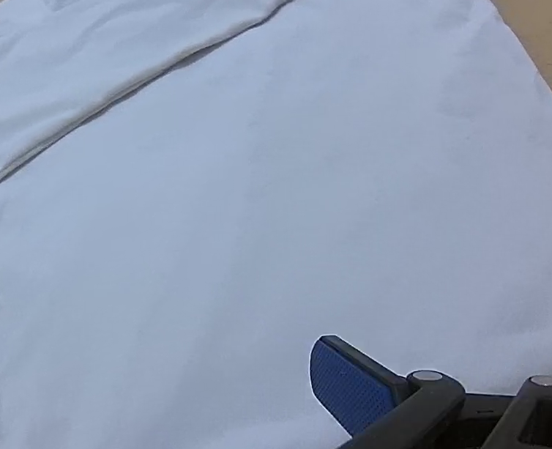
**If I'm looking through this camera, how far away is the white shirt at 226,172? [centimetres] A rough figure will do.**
36

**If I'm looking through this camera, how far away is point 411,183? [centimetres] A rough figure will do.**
33

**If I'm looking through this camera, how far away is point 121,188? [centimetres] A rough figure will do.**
37

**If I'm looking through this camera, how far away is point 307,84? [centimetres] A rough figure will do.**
37

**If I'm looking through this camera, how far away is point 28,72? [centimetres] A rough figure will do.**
44

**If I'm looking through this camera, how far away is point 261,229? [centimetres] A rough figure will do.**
34

